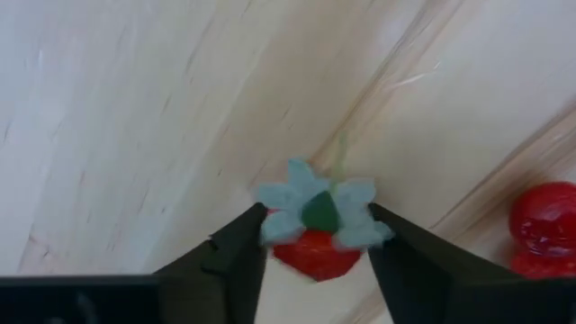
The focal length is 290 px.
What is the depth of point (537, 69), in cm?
8.9
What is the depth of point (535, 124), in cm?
9.7
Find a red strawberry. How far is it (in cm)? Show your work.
Pixel: (310, 255)
Edge pixels: (304, 274), (328, 232)
Size in pixels = sqrt((328 - 304)^2 + (274 - 232)^2) = 48 px
Physical size: about 1.5 cm
Distance = focal length * physical size / size in pixels = 290 * 1.5 / 48 = 9.1 cm
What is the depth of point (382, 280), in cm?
9.1
